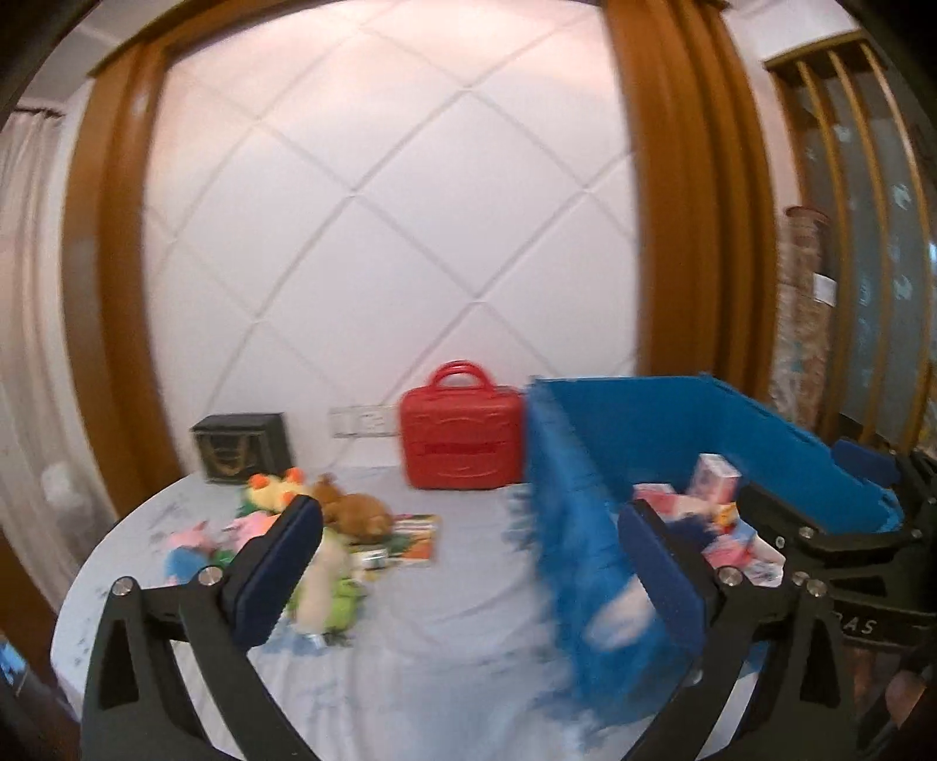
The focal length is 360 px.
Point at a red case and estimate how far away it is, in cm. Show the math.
Pixel: (463, 436)
Edges: (460, 360), (460, 490)
Span in pixels = 490 - 360 = 130 px
Actual span ≈ 30.3 cm
Depth = focal length × actual span / span in pixels = 360 × 30.3 / 130 = 83.9 cm
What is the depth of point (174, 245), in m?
0.746
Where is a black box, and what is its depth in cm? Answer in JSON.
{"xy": [240, 445], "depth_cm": 80.9}
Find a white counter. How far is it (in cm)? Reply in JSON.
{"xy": [422, 633], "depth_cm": 46.0}
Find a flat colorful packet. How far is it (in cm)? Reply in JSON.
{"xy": [419, 536], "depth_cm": 66.6}
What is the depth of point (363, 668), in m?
0.390
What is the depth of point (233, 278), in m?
0.801
